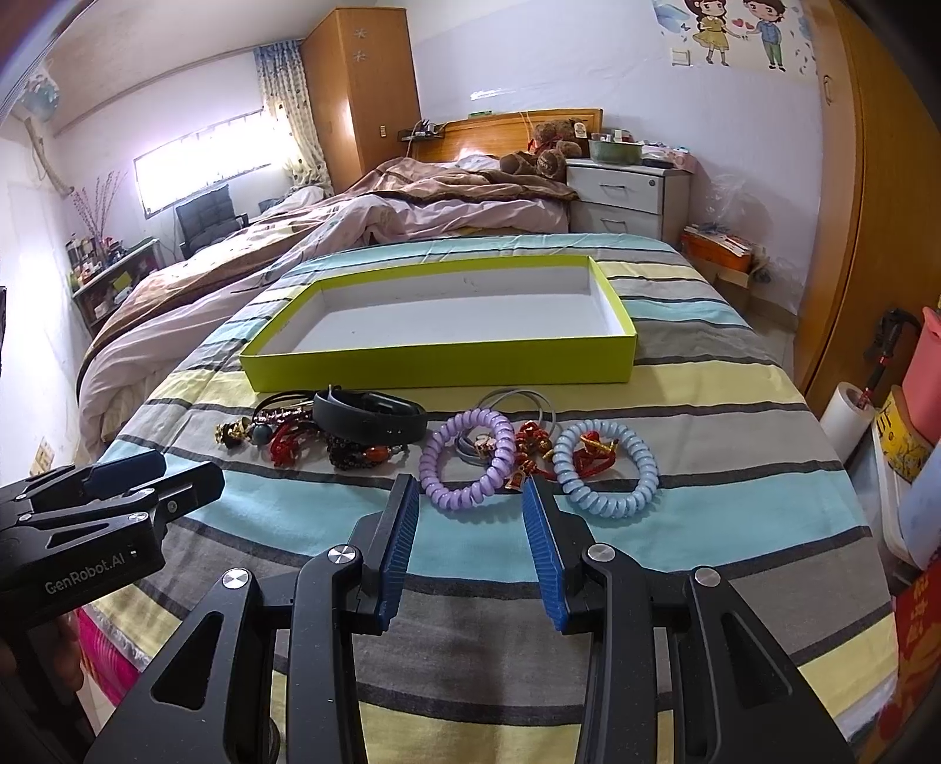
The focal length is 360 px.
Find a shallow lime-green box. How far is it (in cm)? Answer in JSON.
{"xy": [540, 319], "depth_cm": 28.3}
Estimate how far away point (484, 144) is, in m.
1.78
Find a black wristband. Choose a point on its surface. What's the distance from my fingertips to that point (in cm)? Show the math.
Where the fingertips would meet: at (470, 494), depth ≈ 12.9 cm
Black wristband: at (370, 417), depth ≈ 15.9 cm
Ahead = object depth - fingertip depth = 15.9 - 12.9 = 3.0 cm
Right of the fingertips ≈ -4.5 cm
Down from the fingertips ≈ -2.6 cm
Distance = √(ahead² + right² + down²) = √(3.0² + (-4.5)² + (-2.6)²) = 6.0 cm
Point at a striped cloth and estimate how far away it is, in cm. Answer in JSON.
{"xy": [471, 674], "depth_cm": 9.8}
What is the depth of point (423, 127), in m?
1.96
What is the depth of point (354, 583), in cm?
7.2
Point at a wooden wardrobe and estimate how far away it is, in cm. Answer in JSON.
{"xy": [367, 101], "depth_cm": 179.5}
